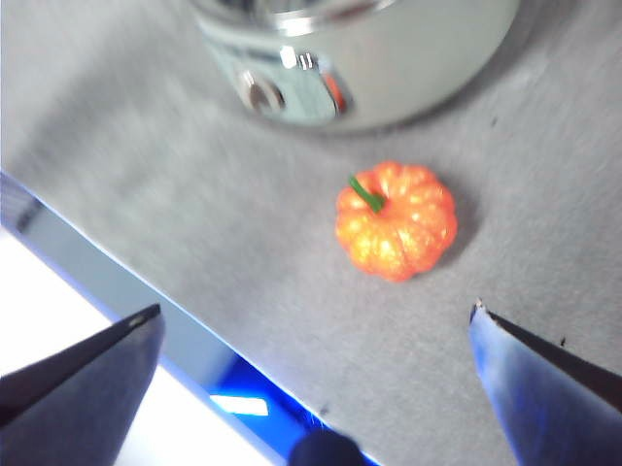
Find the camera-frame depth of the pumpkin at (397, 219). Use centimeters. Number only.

29.4

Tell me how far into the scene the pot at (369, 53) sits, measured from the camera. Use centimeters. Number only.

26.5

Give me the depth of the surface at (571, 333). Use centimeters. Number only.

27.6

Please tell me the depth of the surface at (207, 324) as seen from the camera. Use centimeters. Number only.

35.9

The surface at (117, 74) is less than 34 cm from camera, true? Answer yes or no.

no

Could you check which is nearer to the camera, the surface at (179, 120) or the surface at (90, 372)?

surface at (90, 372)

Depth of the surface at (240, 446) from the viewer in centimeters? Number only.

6.1

